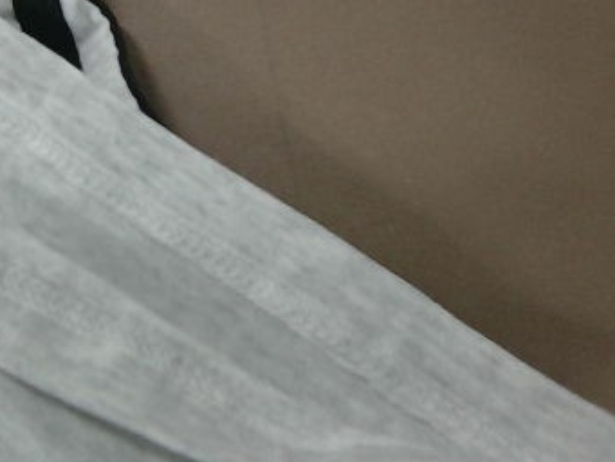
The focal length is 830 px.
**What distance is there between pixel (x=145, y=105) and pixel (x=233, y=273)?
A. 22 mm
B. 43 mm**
B

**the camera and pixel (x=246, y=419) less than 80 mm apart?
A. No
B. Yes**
A

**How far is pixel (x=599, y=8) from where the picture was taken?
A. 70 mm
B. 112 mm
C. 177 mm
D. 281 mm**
C

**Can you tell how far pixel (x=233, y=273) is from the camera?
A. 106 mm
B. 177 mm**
B

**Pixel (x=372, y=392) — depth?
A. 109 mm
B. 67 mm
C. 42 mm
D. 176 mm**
D

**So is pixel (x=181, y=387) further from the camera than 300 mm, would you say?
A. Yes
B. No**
B

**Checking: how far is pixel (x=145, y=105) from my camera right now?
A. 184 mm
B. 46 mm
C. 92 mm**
A

